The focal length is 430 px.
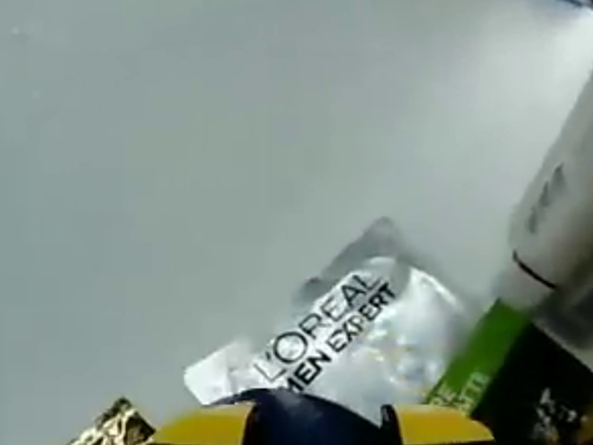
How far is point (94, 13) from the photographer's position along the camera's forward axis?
0.352 m

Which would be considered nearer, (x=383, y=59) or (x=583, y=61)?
(x=383, y=59)

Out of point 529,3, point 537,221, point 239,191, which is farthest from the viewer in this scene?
point 529,3

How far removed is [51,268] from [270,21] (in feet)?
0.912

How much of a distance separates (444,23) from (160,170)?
33.9 centimetres

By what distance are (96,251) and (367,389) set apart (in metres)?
0.126

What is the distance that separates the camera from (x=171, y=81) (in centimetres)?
26.7

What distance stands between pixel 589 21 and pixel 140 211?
0.779 m

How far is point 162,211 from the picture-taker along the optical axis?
192 mm

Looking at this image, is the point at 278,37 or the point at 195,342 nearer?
the point at 195,342

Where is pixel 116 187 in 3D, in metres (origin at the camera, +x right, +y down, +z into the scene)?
(-0.090, -0.018, 0.201)

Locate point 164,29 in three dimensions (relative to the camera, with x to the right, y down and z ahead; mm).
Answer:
(-112, -162, 324)

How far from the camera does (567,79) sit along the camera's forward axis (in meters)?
0.349

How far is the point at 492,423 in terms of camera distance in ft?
0.437

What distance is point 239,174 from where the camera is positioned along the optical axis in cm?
21.2

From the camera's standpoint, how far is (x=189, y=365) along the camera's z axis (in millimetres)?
146

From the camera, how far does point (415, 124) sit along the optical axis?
0.256 m
